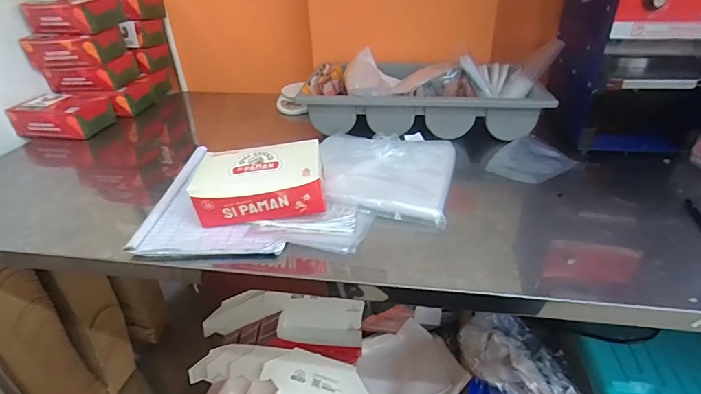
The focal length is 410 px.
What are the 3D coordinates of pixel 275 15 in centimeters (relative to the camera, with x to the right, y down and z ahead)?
(-19.8, -48.2, 108.0)

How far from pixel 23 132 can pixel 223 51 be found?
0.54 meters

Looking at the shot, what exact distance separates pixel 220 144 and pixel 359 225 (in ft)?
2.14

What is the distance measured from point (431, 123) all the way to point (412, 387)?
2.303 feet

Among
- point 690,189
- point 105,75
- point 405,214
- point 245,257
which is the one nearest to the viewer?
point 245,257

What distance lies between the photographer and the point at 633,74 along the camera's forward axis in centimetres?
79.5

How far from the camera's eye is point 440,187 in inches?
24.89

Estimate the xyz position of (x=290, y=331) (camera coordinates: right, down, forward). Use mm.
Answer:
(-173, 388, 1169)

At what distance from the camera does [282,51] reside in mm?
1121

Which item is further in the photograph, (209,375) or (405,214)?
(209,375)

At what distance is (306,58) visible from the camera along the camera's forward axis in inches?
43.13

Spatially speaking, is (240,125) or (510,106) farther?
(240,125)

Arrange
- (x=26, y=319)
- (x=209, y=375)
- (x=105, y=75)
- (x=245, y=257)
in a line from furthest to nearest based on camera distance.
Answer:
(x=209, y=375) > (x=105, y=75) > (x=26, y=319) > (x=245, y=257)

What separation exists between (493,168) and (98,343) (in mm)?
1042

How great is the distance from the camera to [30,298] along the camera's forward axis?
2.656 ft

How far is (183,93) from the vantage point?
1280 mm

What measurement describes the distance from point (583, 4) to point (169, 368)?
1.48 meters

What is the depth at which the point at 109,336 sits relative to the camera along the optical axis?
3.472ft

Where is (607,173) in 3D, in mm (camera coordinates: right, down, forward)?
(453, -42, 716)

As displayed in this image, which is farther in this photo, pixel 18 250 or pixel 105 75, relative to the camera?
pixel 105 75

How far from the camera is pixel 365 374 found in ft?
3.68

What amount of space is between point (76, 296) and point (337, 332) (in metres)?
0.68

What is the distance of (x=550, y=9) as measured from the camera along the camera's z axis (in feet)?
3.32
